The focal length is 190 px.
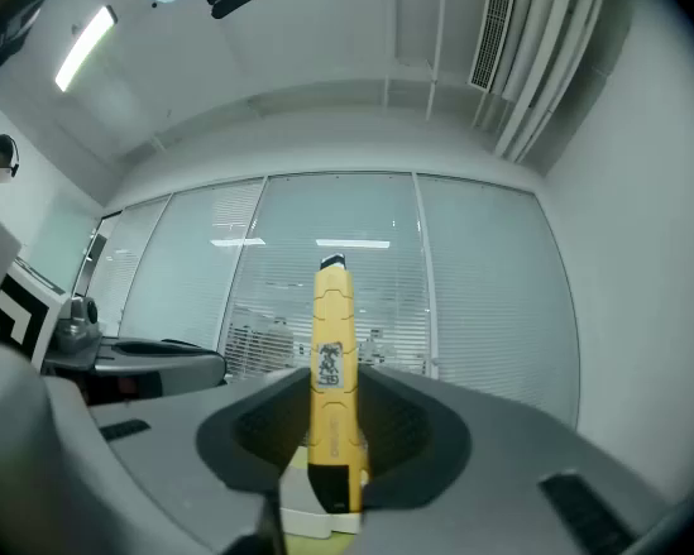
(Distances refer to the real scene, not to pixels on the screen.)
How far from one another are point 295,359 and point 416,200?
1.110 metres

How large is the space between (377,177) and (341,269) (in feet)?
4.075

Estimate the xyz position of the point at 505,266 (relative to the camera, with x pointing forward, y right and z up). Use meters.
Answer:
(0.917, 0.897, 0.060)

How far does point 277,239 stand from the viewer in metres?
1.040

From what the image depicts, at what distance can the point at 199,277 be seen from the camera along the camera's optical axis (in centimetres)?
97.2

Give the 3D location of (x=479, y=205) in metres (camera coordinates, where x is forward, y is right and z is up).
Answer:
(1.062, 0.865, 0.460)

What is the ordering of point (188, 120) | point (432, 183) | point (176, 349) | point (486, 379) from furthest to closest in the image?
point (188, 120), point (432, 183), point (486, 379), point (176, 349)

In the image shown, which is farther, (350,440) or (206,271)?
(206,271)

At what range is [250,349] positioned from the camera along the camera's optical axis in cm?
83.9

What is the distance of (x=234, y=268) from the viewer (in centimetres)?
97.4

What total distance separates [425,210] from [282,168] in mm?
1036

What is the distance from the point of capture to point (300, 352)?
0.833 m

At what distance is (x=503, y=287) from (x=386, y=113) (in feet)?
5.867

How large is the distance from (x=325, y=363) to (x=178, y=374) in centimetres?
10.6

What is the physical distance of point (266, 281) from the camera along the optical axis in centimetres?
95.6

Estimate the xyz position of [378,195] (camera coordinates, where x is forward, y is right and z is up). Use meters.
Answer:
(1.119, 0.199, 0.507)

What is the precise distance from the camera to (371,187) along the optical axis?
1.142 m

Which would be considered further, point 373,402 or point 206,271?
point 206,271

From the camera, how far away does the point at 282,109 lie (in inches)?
62.72

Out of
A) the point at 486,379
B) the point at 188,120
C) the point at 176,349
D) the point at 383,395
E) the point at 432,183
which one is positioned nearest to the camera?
the point at 383,395

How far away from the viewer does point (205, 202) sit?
3.935 feet

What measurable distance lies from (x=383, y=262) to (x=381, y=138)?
1099mm
